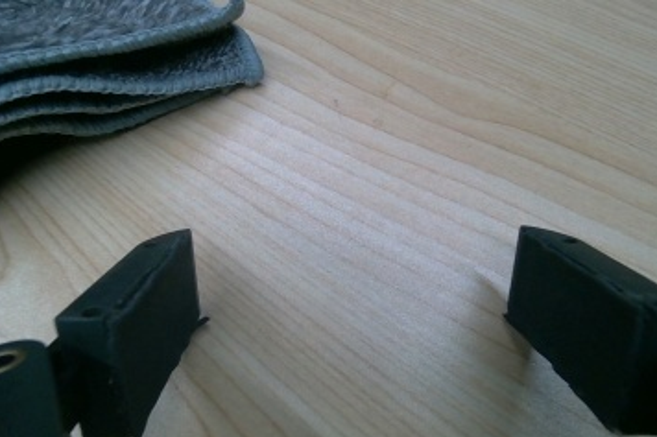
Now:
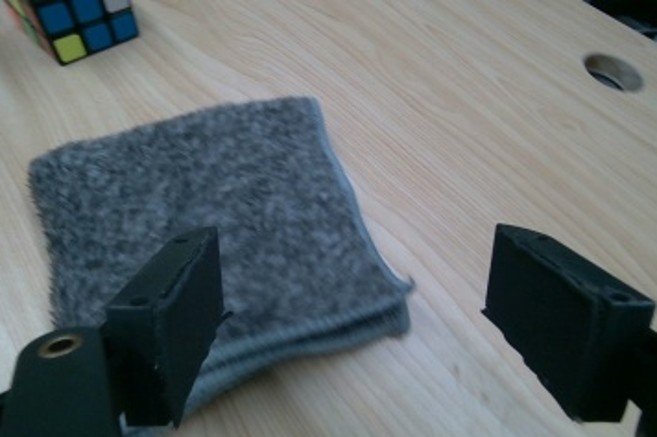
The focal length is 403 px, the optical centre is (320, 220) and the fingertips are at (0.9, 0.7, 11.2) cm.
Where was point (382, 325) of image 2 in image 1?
[223, 70]
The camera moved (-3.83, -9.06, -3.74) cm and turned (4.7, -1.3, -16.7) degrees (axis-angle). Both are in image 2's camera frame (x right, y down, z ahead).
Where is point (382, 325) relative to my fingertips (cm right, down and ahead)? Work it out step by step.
Match in image 1: (223, 70)
Lens distortion: small
Without the rotation = (223, 70) rotated by (-4.7, 1.3, 16.7) degrees = (276, 87)
Shift in y = 87 − 325 = -238 px
Pixels from centre = 87 − 220 = -133 px
Depth = (focal length × move down − pixels from centre × move ahead) / shift = (403 × (-9.06) − (-133) × (-3.74)) / (-238) = (-3651.18 − 497.42) / (-238) = -4148.6 / (-238) = 17.4 cm
Right of the camera = (x − centre x) × depth / focal length = (382 − 320) × 17.4 / 403 = 2.7 cm
Down from the camera = (y − centre y) × depth / focal length = (325 − 220) × 17.4 / 403 = 4.5 cm
From the fingertips = (right, down, depth) − fingertips = (2.7, 4.5, 17.4) − (0.9, 0.7, 11.2) = (1.8, 3.8, 6.2) cm
Would the fingertips close on that exact spot? no
